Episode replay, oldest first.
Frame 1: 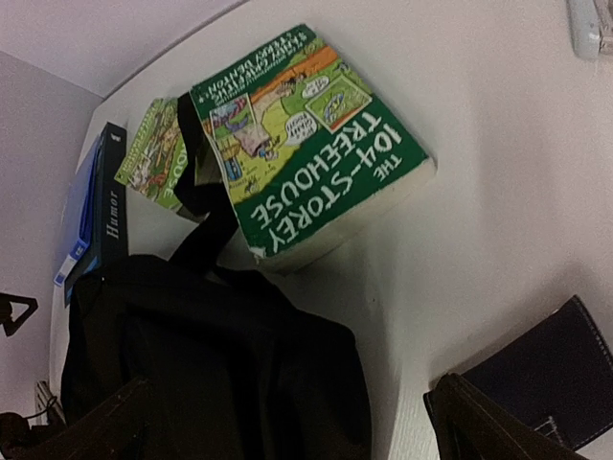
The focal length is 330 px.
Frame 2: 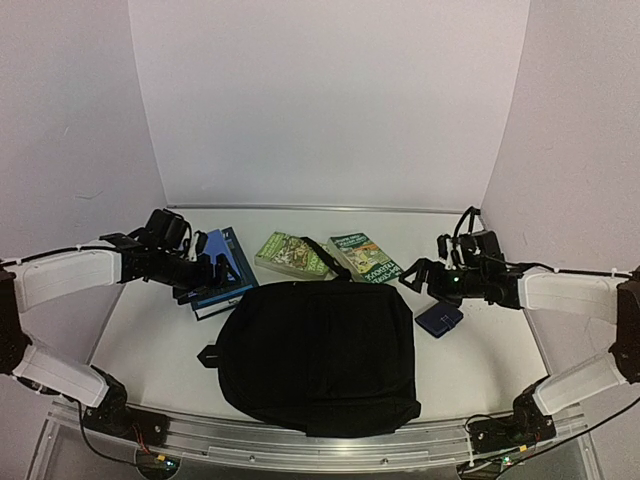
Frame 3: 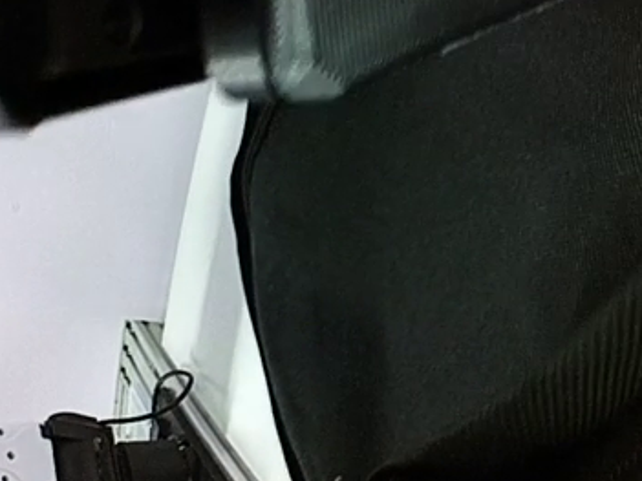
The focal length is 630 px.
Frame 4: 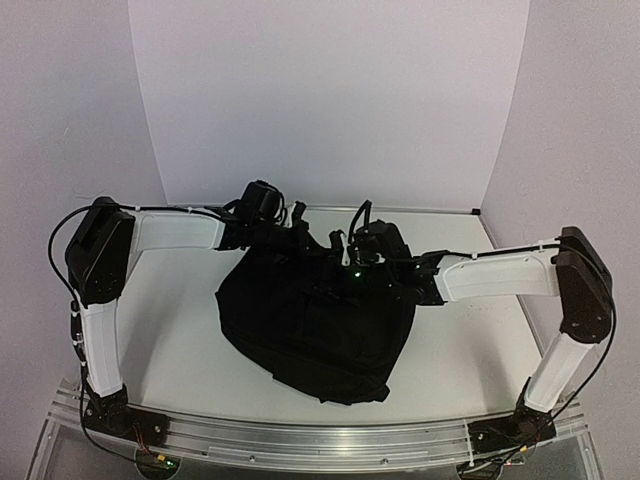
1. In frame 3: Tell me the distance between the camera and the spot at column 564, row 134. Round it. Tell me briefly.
Estimated at 0.13 metres.
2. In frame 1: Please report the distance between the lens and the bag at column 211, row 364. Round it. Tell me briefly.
Approximately 0.18 metres.
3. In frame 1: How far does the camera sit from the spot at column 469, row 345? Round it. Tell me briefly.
0.17 metres, roughly.
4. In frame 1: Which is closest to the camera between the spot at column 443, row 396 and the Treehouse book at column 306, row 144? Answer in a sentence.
The spot at column 443, row 396 is the nearer one.
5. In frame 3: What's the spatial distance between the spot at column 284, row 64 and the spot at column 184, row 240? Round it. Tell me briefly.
Best guess: 0.56 metres.
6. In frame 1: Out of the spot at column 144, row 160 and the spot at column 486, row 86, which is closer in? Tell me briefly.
Should be the spot at column 486, row 86.
